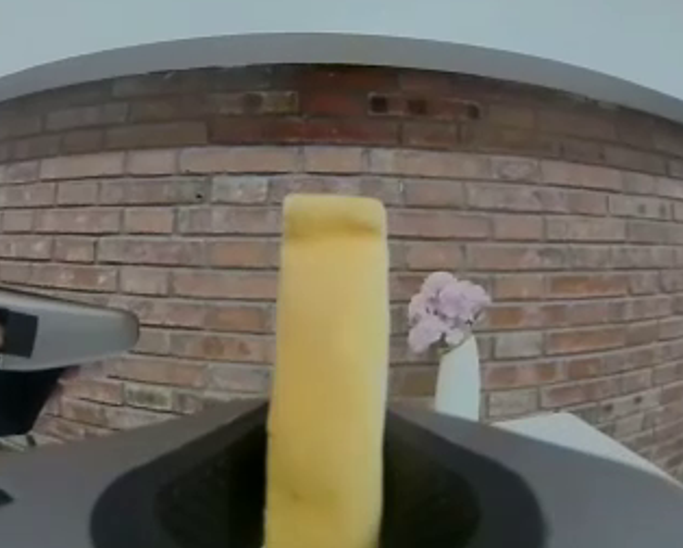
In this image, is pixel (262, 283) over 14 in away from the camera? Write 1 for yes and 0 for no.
1
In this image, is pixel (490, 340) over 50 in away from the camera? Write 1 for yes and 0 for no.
0
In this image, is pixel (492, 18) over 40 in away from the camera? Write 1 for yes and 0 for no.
0
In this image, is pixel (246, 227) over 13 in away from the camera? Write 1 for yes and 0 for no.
1
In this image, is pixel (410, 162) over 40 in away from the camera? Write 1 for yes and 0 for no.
0
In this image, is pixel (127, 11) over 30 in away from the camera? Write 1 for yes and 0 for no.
0
